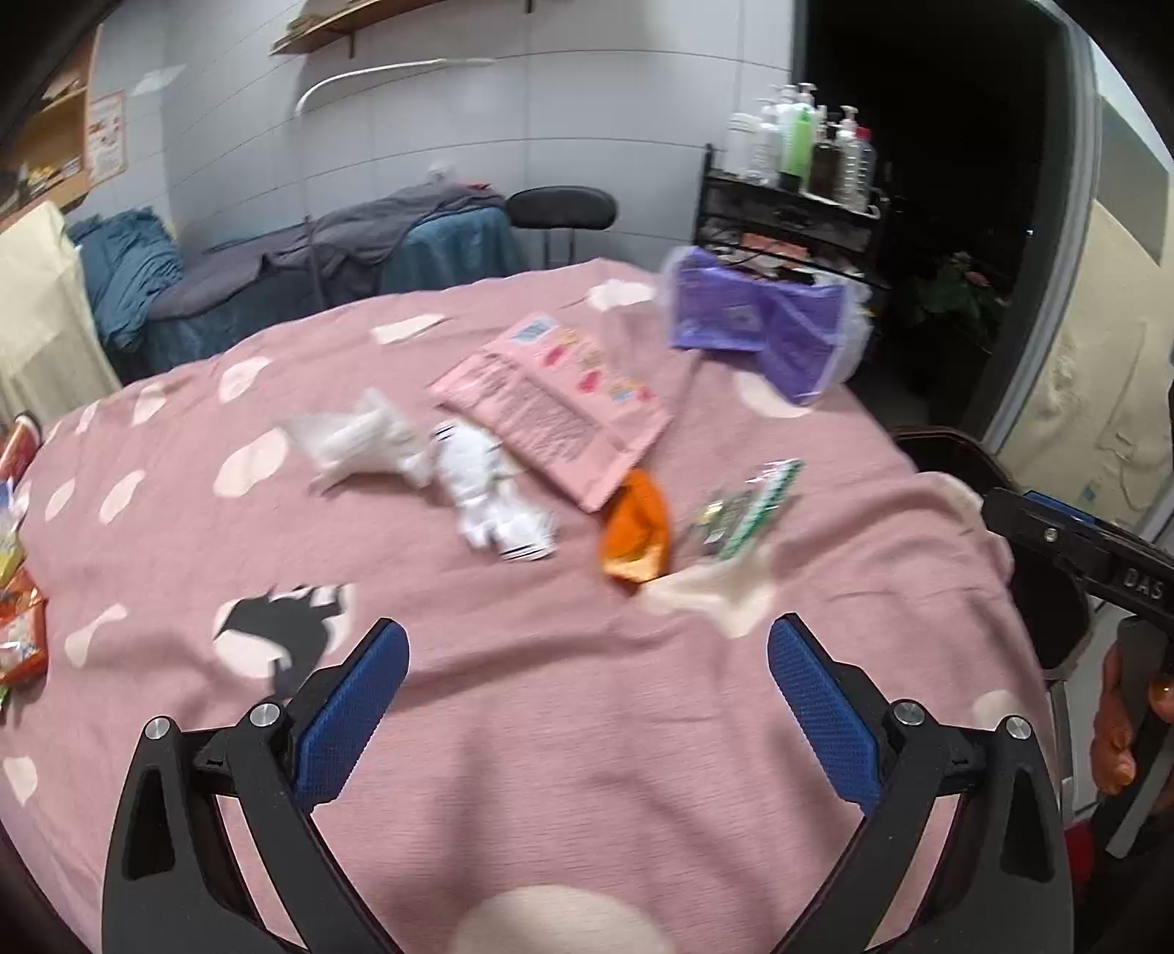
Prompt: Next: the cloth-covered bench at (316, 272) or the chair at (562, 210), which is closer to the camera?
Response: the cloth-covered bench

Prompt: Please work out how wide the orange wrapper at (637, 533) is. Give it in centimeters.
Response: approx. 3.7 centimeters

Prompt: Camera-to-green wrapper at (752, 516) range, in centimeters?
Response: approx. 20.1 centimeters

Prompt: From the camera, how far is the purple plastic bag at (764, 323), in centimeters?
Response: approx. 27.5 centimeters

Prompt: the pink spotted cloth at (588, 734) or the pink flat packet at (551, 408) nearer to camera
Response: the pink spotted cloth

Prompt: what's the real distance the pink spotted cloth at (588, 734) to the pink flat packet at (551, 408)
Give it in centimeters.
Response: approx. 19.7 centimeters

